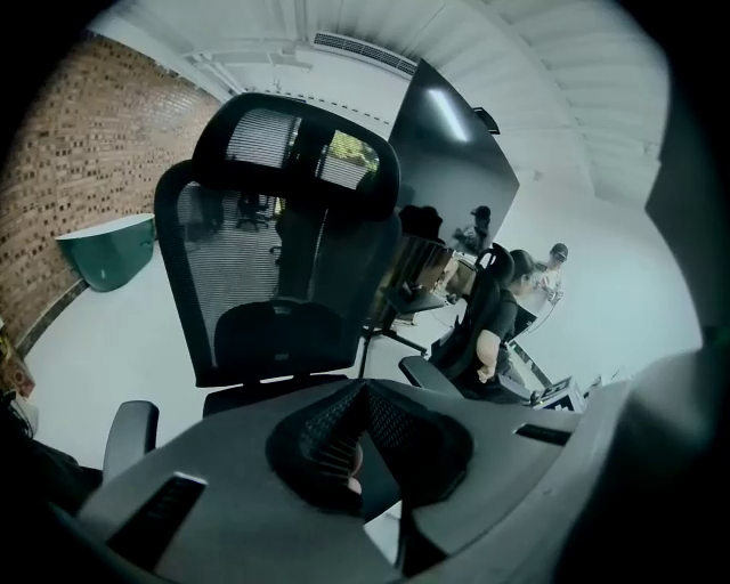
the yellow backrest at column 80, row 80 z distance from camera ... Can't see any yellow backrest
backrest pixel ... column 275, row 245
